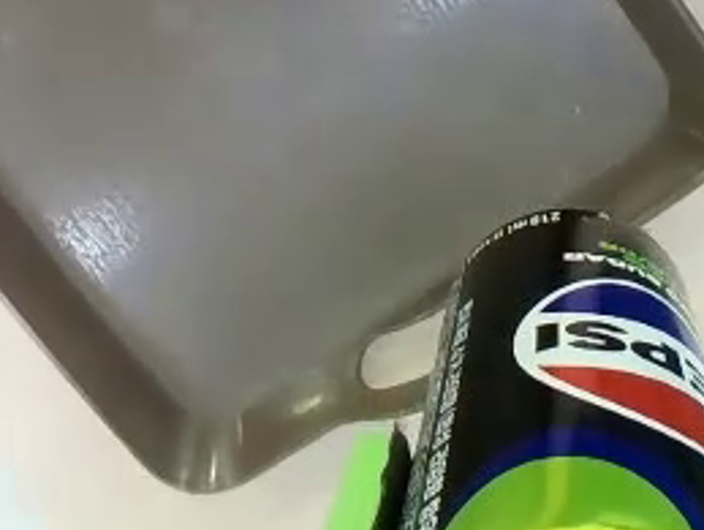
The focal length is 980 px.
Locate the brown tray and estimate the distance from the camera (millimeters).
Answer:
[308, 31], 364 millimeters

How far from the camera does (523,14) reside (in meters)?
0.349

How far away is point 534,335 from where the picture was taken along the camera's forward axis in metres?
0.135

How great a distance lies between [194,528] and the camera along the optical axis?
1.507 ft

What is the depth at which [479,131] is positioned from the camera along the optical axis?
0.367 meters

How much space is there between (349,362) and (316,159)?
8.7 cm

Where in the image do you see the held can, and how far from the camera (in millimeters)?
[583, 411], 114 millimeters

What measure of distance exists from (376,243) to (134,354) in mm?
122

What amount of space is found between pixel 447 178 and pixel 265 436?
0.139m

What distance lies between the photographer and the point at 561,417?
114 millimetres

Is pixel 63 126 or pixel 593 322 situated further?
pixel 63 126

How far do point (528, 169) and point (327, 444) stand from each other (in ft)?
0.497

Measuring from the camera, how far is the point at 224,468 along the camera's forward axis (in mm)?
425

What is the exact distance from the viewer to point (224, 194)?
0.393m

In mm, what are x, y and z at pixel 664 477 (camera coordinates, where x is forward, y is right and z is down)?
(104, 34, 24)

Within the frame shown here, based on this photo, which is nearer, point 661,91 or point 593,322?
point 593,322

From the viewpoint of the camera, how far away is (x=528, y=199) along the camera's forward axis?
374 mm

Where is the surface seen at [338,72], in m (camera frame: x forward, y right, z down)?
(0.367, -0.006, -0.073)
